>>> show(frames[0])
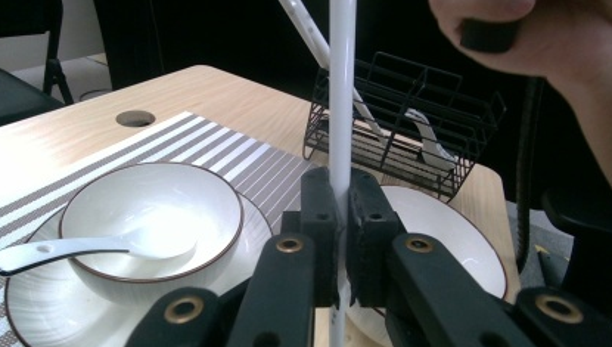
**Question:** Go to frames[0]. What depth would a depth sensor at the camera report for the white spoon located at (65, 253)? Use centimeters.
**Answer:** 17.2 centimeters

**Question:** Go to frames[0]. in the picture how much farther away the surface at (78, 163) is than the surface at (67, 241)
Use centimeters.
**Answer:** 17.1 centimeters

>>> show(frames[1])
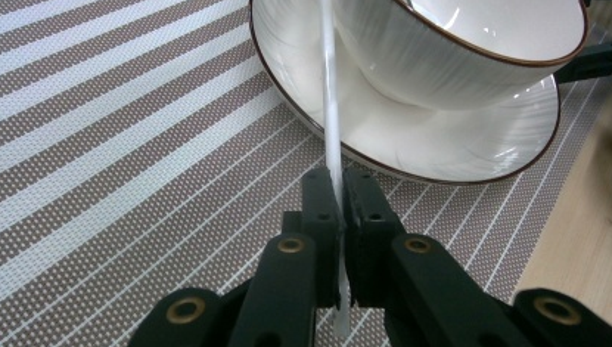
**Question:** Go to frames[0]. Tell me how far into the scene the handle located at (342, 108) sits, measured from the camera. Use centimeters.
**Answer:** 9.0 centimeters

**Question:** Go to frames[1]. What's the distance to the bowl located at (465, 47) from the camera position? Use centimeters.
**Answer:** 11.2 centimeters

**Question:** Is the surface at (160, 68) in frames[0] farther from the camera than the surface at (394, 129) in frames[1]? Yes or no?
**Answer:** Yes

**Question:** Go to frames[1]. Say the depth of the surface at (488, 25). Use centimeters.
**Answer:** 17.4 centimeters

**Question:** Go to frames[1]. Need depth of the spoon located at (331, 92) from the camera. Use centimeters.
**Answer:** 12.4 centimeters

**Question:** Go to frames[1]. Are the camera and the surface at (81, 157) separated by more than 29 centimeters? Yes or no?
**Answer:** No

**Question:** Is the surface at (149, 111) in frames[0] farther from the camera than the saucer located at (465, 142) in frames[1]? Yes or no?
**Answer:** Yes

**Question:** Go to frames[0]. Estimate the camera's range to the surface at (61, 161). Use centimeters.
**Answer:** 34.6 centimeters

